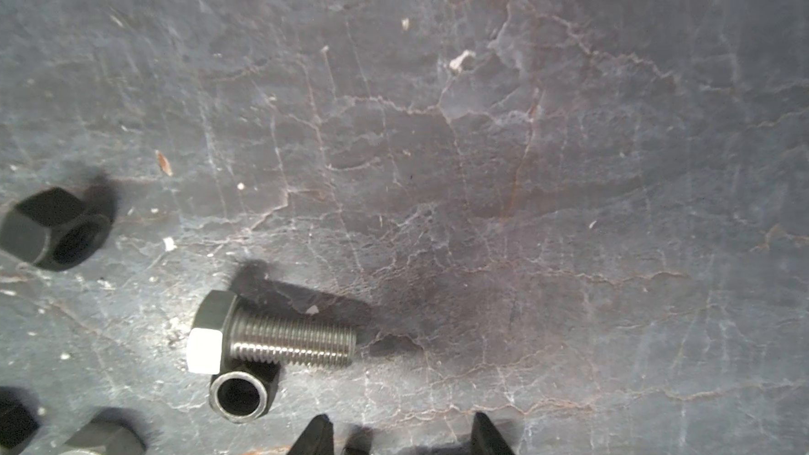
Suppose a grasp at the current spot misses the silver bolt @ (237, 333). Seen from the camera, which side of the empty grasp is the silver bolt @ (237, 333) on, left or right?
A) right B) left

B)

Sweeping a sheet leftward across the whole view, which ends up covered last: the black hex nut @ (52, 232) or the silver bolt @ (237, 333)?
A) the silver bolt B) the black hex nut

B)

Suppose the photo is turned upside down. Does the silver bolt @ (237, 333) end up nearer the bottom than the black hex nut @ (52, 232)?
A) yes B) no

B)

